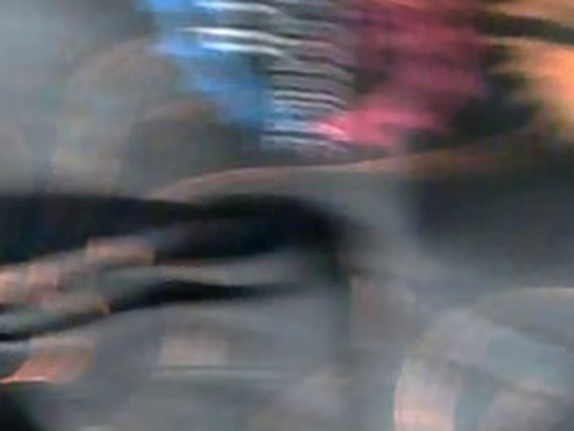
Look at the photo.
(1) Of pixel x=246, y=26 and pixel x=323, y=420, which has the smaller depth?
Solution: Pixel x=246, y=26.
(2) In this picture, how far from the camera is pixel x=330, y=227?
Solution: Roughly 0.145 meters.
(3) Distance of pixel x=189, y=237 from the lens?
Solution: Roughly 0.144 meters.
